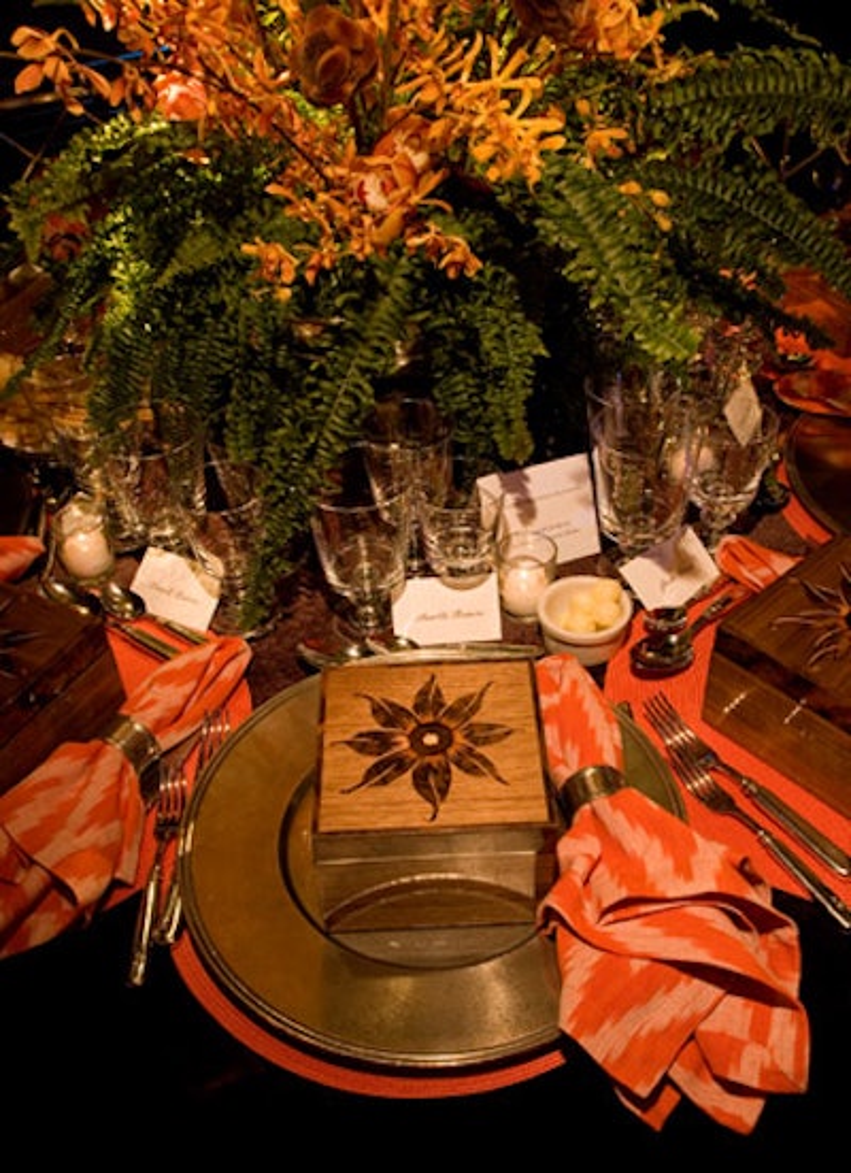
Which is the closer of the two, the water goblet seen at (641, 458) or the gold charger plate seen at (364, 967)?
The gold charger plate

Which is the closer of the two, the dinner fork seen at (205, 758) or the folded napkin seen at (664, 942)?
The folded napkin

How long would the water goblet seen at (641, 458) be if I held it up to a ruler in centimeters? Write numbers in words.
Fourteen centimetres

